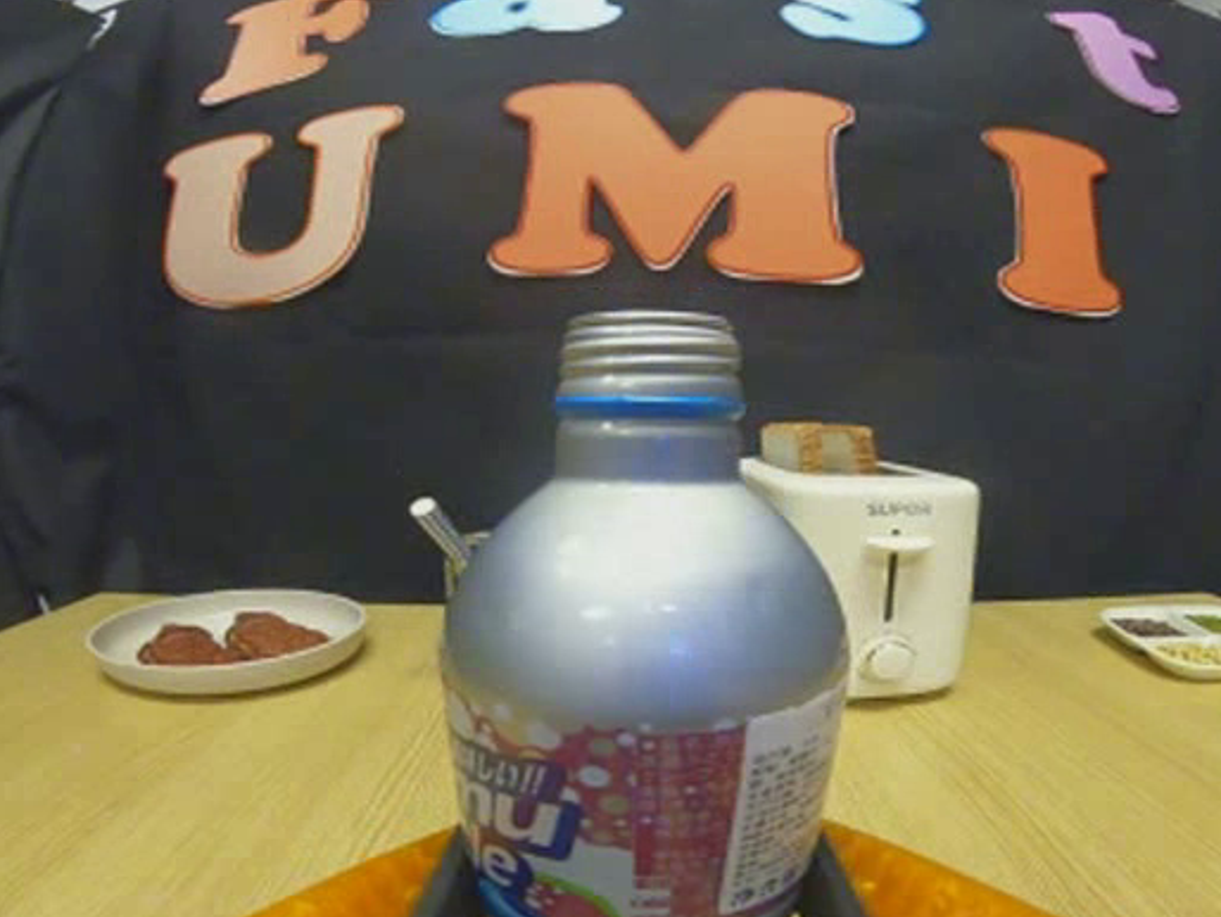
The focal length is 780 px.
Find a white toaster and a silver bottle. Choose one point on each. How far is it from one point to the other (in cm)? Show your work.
White toaster: pixel (884, 526), depth ≈ 41.7 cm
Silver bottle: pixel (642, 614), depth ≈ 10.2 cm
Difference across the image ≈ 15.1 cm
Depth difference = 41.7 − 10.2 = 31.5 cm
Total distance = √(difference across the image² + depth difference²) = √(15.1² + 31.5²) = 34.9 cm
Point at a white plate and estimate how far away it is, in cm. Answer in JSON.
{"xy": [324, 614], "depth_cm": 56.7}
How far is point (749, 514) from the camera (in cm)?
11.3
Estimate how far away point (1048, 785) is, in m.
0.321
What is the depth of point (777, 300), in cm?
72.0
